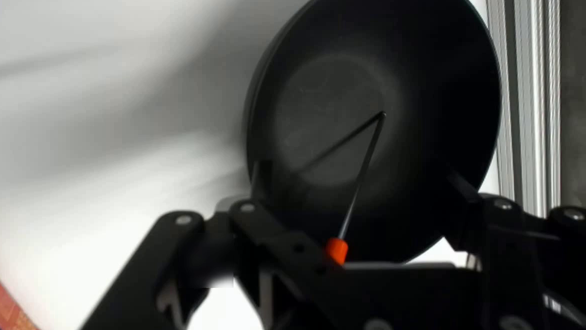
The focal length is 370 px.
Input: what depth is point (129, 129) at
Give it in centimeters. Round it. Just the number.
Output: 20
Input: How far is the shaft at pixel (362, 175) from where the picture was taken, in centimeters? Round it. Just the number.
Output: 26
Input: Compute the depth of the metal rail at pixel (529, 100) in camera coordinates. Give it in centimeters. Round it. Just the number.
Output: 33
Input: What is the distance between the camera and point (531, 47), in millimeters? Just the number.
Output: 315
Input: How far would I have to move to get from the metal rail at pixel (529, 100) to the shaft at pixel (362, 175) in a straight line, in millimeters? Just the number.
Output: 186
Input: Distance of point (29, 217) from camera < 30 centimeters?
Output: Yes.
